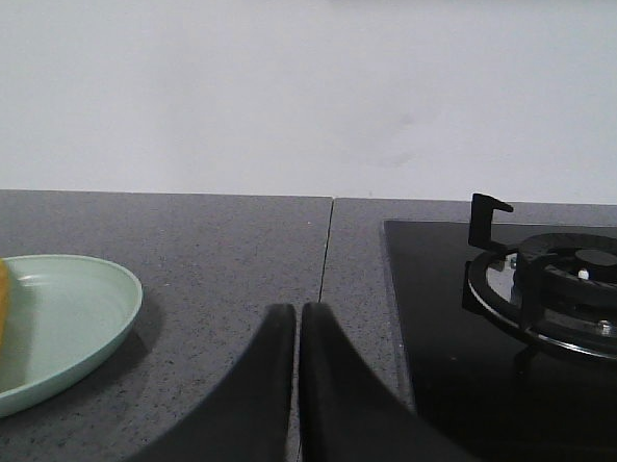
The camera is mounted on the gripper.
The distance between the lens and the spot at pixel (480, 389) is 32.9 centimeters.
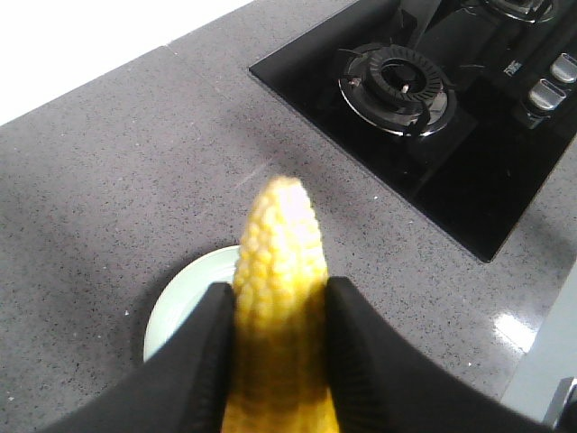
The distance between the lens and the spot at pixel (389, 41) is 73.1 centimeters.
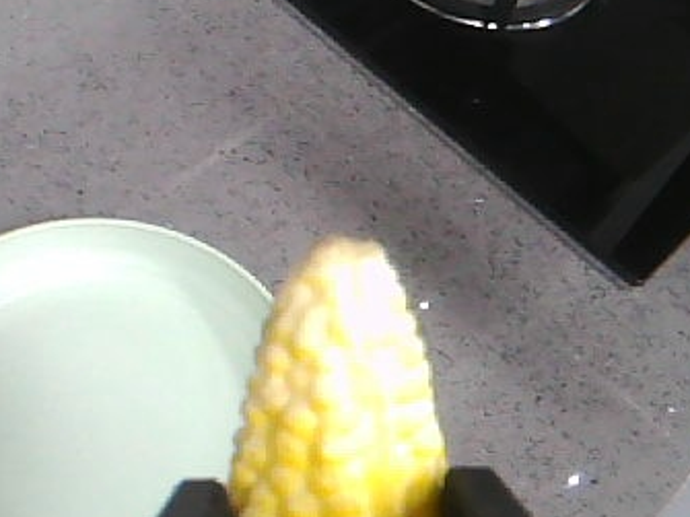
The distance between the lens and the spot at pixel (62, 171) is 53.5 centimeters.
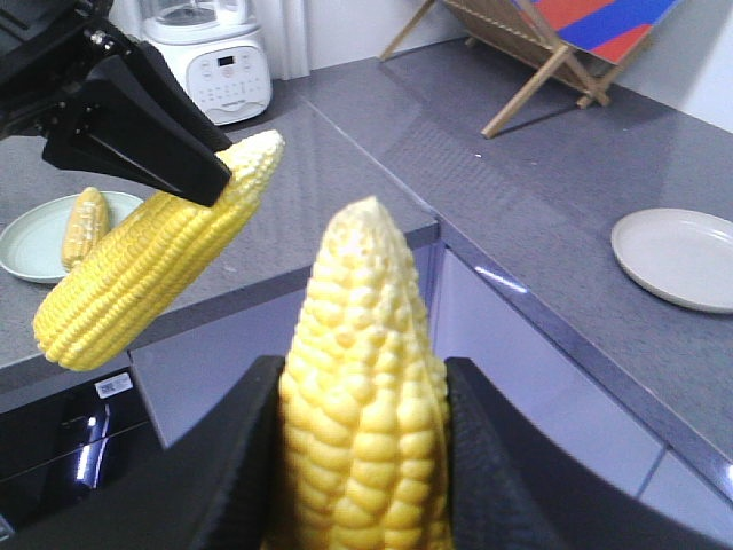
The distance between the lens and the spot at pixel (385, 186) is 94.6 centimeters.
